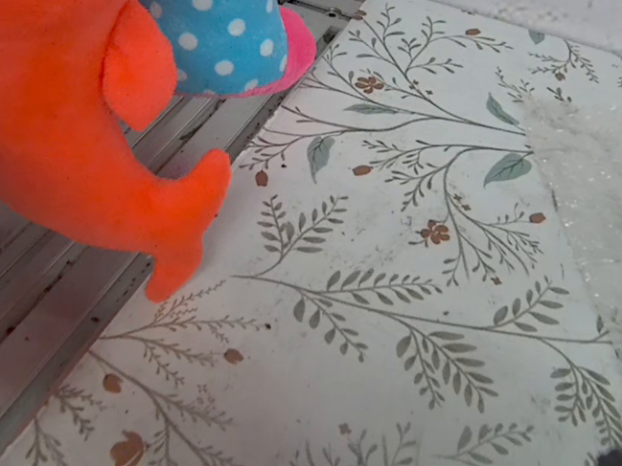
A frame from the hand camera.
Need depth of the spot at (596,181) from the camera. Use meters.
About 0.311 meters from the camera.

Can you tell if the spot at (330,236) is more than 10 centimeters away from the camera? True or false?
true

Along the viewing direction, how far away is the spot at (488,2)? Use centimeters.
It's 43.2 centimeters away.

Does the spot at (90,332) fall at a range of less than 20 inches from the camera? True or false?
true

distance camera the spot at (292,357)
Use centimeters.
That's 24.9 centimeters.

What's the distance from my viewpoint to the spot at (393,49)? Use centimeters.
Its depth is about 37.6 centimeters.

